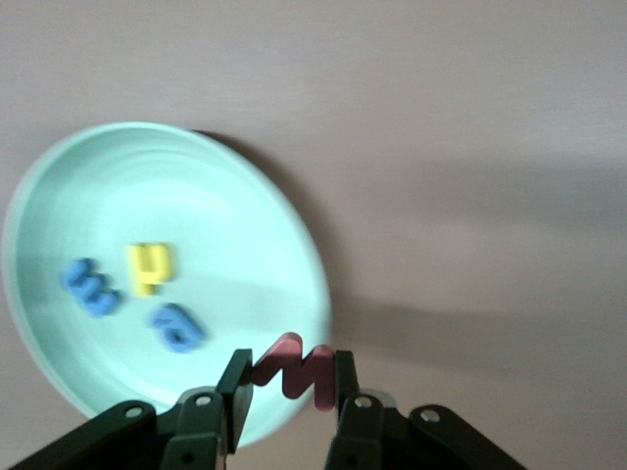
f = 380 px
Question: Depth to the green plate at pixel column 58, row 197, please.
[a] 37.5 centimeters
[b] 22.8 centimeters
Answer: b

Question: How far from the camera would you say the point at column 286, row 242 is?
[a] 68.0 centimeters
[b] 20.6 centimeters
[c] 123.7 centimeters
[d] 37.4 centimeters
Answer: b

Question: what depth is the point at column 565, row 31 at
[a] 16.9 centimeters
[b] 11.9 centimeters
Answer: a

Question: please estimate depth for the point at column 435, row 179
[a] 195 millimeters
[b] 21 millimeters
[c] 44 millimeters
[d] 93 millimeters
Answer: a

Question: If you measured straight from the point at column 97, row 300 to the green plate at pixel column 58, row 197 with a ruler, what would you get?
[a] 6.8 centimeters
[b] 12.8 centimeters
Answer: a

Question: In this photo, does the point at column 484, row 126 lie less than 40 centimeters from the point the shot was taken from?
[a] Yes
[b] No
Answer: a

